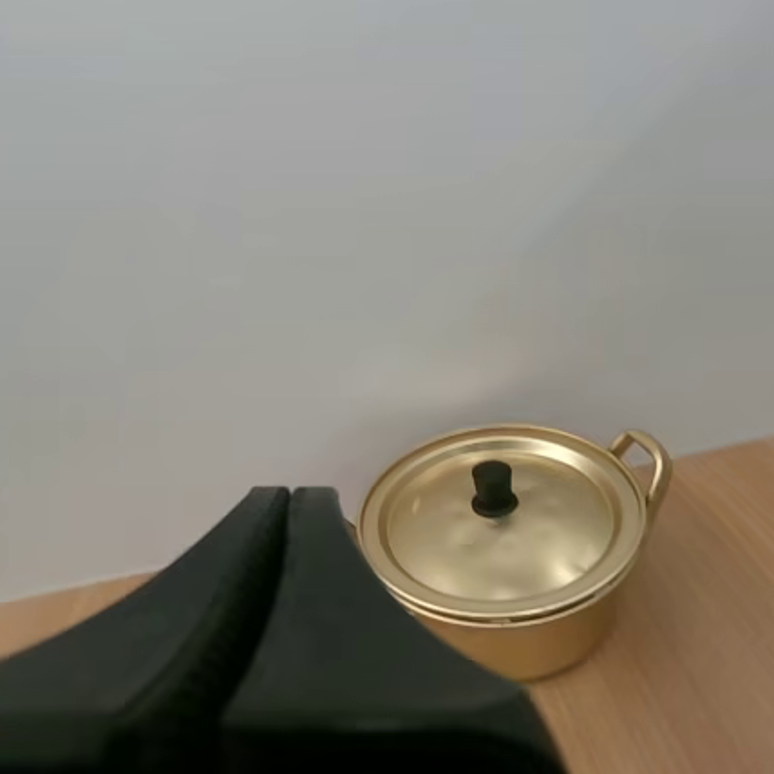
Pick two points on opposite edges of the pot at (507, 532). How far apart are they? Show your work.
True size ≈ 16.4 cm
Opposite edges: (383, 475), (627, 576)
Apparent size = √((627 − 383)² + (576 − 475)²) = 264 px
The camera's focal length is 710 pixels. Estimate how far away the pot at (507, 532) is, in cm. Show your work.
Depth = focal length × true size / apparent size = 710 × 16.4 / 264 = 44.1 cm
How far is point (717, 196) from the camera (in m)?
0.460
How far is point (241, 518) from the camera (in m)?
0.106
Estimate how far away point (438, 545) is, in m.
0.404
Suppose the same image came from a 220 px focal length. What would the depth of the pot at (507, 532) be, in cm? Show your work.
Depth = focal length × true size / apparent size = 220 × 16.4 / 264 = 13.7 cm
